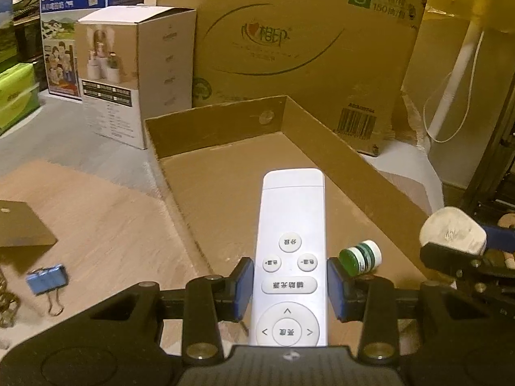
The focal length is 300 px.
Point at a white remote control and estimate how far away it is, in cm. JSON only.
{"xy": [290, 294], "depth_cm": 13.7}
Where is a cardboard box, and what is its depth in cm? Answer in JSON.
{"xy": [137, 69], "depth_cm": 31.4}
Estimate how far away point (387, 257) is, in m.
0.321
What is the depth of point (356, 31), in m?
0.357
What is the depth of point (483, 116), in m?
0.907
